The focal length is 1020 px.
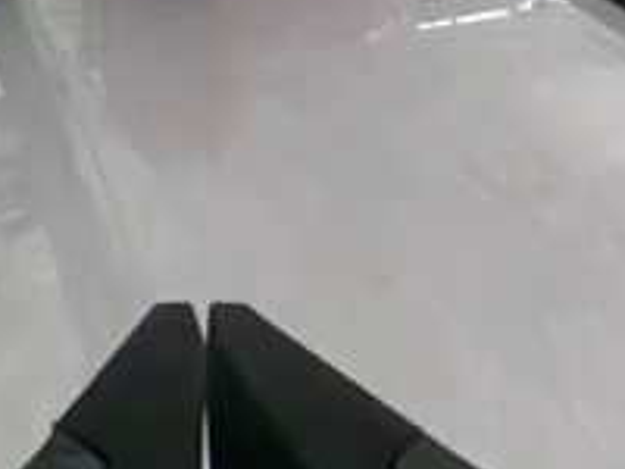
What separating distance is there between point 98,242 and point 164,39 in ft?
0.542

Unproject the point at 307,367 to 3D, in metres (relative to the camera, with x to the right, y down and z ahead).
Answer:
(-0.001, 0.011, 0.091)

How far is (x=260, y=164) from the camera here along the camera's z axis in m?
0.387

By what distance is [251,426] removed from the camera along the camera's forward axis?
0.280 ft

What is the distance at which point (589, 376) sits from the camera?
0.304m

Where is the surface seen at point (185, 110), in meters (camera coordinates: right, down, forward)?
(-0.054, -0.051, 0.418)

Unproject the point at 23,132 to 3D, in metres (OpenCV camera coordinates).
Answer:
(-0.118, -0.041, 0.397)

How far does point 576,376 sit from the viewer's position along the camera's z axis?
30.4 cm

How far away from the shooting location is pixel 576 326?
0.322 m

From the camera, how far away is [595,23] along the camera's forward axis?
19.99 inches

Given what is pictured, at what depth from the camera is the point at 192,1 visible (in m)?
0.512

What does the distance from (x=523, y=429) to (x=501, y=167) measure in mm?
134

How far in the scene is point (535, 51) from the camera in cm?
47.9

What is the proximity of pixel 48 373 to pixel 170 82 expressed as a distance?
7.34 inches

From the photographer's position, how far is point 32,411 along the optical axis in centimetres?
27.5
